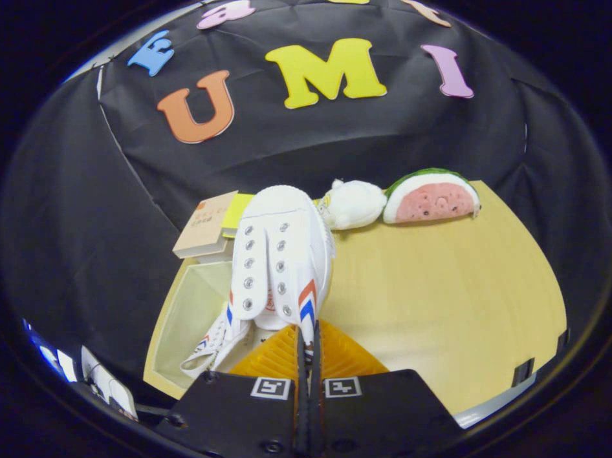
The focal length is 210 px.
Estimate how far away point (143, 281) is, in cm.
69.7
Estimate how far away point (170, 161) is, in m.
0.64
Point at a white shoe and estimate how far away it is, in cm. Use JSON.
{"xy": [285, 246], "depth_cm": 15.0}
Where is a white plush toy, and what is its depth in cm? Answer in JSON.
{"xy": [351, 204], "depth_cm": 50.7}
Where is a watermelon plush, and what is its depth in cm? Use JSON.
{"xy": [431, 194], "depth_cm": 45.0}
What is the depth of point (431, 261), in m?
0.42
